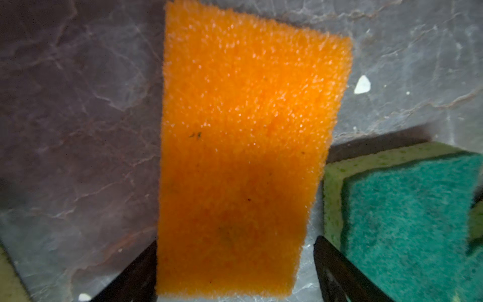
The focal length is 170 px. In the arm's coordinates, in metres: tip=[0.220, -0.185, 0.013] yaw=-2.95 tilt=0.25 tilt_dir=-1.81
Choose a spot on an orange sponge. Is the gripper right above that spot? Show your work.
Orange sponge: at (255, 76)
Where the gripper would land: (236, 237)
Offset right in the image: about 0.006 m
Offset up in the image: about 0.081 m
Image right, in the arm's axes = (cos(yaw), sin(yaw)) = (cos(-2.95), sin(-2.95)) = (-0.982, -0.190)
Image up, in the arm's axes = (-sin(yaw), cos(yaw)) = (0.190, -0.982)
Move = offset right * image right + offset up * image up = 0.006 * (-0.982, -0.190) + 0.081 * (0.190, -0.982) = (0.009, -0.081) m
Goal = tip + move = (0.220, -0.185) + (0.009, -0.081) = (0.229, -0.266) m
Distance to move = sqrt(0.009^2 + (-0.081)^2) = 0.081 m
Lined up (within 0.02 m)? 0.081 >= 0.02, so no
